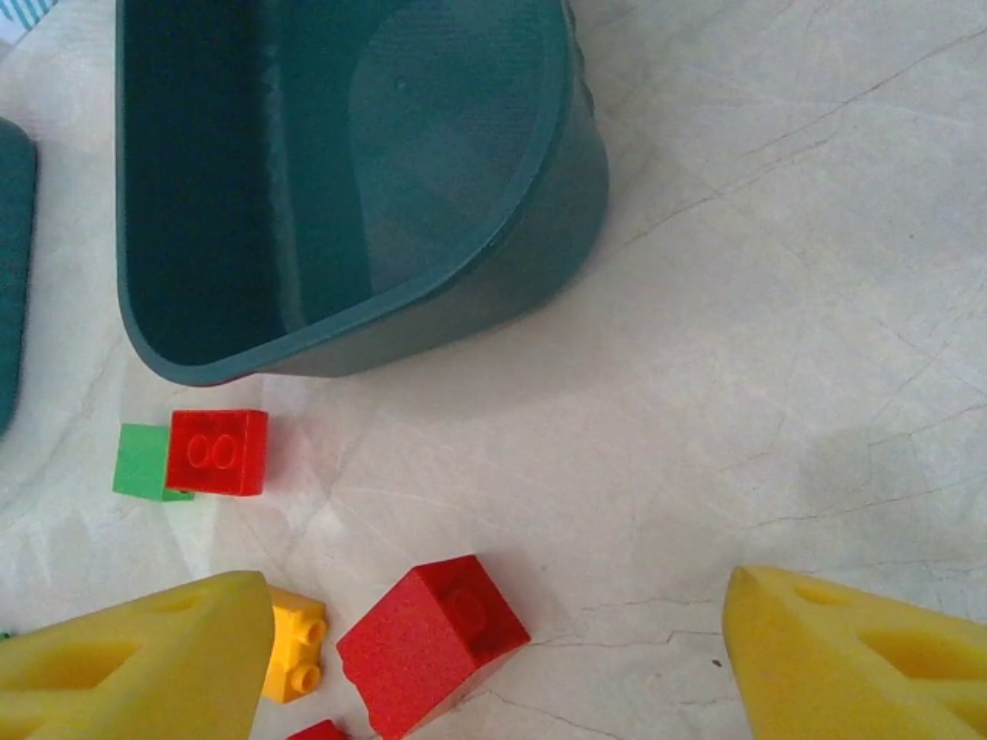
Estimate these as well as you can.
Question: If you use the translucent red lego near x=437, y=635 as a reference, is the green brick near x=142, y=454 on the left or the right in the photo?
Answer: left

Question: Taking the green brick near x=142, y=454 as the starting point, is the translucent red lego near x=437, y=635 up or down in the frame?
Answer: down

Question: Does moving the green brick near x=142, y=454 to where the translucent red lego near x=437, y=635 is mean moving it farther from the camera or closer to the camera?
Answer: closer

